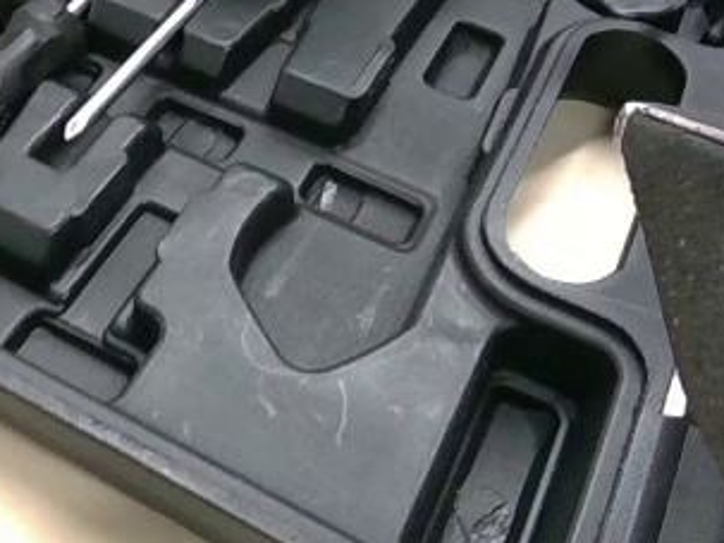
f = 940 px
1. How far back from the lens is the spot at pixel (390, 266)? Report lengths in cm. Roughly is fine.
22cm
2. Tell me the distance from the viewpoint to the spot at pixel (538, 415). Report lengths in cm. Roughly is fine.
20cm
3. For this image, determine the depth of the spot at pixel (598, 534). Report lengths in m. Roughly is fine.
0.18m
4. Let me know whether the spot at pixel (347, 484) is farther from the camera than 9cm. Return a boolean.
true
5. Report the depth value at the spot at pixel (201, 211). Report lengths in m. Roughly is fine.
0.21m
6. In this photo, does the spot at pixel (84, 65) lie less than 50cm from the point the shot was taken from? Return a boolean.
true
